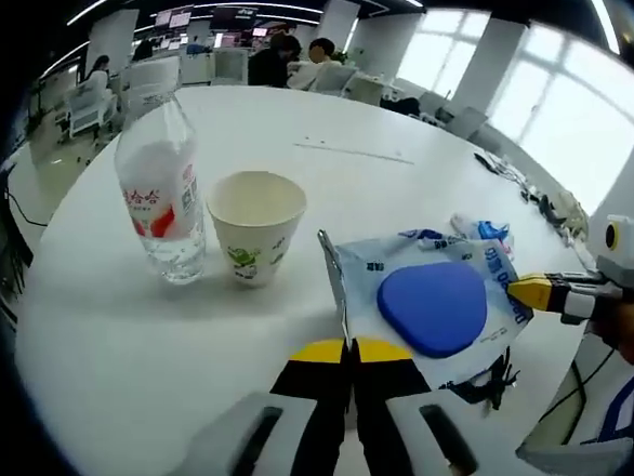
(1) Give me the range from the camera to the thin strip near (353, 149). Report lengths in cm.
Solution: Maybe 46.6 cm.
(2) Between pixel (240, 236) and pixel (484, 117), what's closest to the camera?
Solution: Pixel (240, 236), it seems.
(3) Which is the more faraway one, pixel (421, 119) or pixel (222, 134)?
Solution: Pixel (421, 119) is the more distant one.
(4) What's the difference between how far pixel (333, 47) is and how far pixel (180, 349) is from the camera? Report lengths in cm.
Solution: 136.7 cm more distance.
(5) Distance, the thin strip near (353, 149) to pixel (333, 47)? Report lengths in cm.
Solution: Roughly 183.7 cm in a straight line.
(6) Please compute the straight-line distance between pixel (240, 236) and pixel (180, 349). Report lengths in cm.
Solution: About 10.9 cm.
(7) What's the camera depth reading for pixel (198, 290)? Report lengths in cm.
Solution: Roughly 18.5 cm from the viewpoint.
